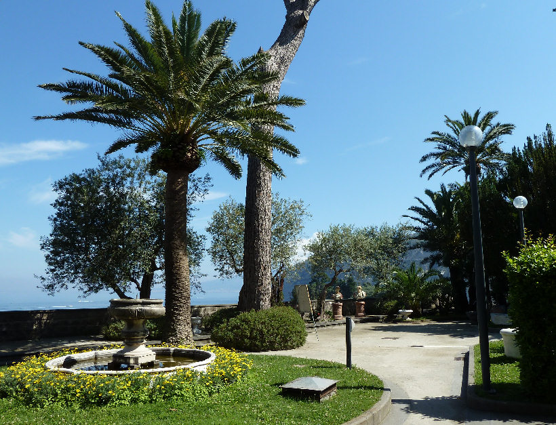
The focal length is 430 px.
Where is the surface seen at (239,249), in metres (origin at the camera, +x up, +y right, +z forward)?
(-2.28, -2.38, 26.11)

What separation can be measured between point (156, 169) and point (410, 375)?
33.5 ft

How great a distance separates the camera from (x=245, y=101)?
14164 mm

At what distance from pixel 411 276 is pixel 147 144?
18.4 m

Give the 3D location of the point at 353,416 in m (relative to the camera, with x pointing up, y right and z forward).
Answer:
(-2.64, 0.98, 5.53)

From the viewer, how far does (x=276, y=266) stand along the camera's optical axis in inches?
1073

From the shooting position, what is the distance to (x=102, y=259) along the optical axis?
18672mm

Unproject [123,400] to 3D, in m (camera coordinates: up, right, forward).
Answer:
(-2.68, -2.20, 6.09)

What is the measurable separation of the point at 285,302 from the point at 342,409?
19359mm

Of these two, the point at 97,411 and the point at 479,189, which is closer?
the point at 97,411

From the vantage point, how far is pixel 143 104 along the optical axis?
12.4 meters

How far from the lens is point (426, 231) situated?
3073 centimetres

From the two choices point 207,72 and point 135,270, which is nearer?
point 207,72

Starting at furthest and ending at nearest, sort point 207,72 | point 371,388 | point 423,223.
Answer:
point 423,223, point 207,72, point 371,388

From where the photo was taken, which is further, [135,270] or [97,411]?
[135,270]

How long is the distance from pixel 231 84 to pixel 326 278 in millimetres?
22192

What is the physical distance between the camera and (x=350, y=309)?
91.1ft

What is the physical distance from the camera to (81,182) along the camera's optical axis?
19.1m

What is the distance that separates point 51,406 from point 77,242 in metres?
13.7

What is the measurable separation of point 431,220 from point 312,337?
54.7 ft

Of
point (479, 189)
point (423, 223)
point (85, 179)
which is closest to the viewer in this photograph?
point (85, 179)

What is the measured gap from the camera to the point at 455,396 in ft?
23.5

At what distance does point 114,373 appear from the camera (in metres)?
6.71
